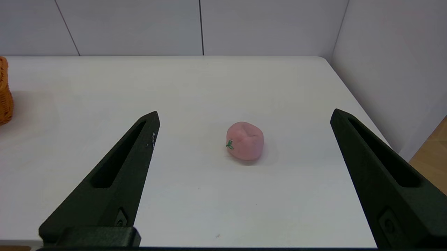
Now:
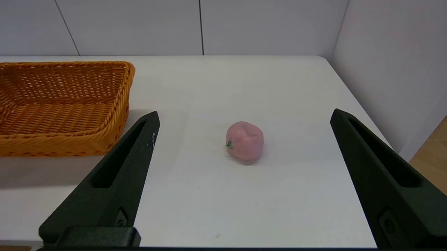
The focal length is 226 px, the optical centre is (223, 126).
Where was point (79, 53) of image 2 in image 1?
[79, 54]
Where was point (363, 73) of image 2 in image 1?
[362, 74]
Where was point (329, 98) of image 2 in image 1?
[329, 98]
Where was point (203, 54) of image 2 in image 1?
[203, 54]
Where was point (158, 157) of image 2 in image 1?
[158, 157]
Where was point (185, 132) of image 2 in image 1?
[185, 132]
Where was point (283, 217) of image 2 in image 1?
[283, 217]
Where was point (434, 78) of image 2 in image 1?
[434, 78]
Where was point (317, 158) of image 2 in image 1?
[317, 158]
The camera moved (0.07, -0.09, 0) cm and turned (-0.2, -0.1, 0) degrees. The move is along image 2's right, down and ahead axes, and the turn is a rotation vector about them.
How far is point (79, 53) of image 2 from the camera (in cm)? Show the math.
In image 1: (79, 54)
Lens distortion: small
With the camera's turn undone = (79, 54) rotated by (0.2, 0.1, 0) degrees = (79, 53)
Parallax in x = 79 - 79 = 0 px, too small to triangulate
Estimated depth ≈ 67.9 cm
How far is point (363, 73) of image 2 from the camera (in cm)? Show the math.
In image 1: (362, 74)
Lens distortion: small
With the camera's turn undone = (362, 74) rotated by (0.2, 0.1, 0) degrees = (363, 73)
Parallax in x = 363 - 363 = 0 px, too small to triangulate
Estimated depth ≈ 49.7 cm
